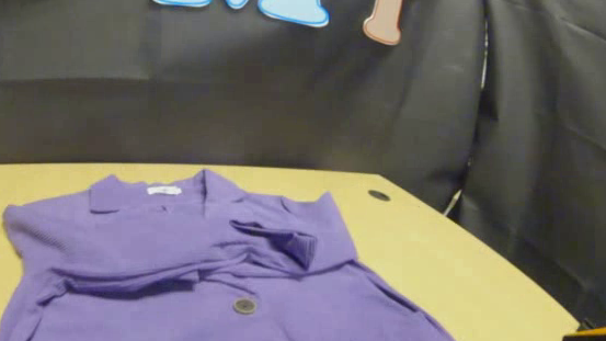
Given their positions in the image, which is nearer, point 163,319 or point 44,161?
point 163,319

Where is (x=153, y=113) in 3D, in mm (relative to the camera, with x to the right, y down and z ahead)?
(-286, -136, 644)

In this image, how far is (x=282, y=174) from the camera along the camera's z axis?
0.781 metres

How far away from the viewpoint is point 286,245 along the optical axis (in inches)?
16.73

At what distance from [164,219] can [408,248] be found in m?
0.407

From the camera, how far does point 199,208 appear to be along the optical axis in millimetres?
499

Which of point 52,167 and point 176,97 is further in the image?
point 176,97

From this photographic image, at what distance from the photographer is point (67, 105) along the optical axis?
21.55 inches

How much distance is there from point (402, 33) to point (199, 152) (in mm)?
656

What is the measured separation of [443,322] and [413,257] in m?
0.167

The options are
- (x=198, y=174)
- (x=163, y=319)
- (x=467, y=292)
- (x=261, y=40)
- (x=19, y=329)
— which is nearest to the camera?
(x=19, y=329)

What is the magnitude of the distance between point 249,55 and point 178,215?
44.3 cm

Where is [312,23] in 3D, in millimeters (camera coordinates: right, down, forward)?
(51, -377, 746)

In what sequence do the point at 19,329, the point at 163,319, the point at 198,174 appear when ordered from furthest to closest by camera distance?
the point at 198,174
the point at 163,319
the point at 19,329

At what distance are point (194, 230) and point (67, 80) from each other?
0.442 meters

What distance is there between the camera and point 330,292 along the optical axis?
39.7cm

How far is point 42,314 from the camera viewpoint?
22.4cm

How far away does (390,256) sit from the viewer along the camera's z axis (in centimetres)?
53.5

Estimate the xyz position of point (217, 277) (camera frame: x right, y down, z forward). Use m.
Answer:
(-0.088, 0.131, 0.350)

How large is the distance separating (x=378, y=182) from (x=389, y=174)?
0.403 feet

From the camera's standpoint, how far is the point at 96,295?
0.275m

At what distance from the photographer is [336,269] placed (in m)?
0.444

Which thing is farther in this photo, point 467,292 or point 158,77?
point 158,77
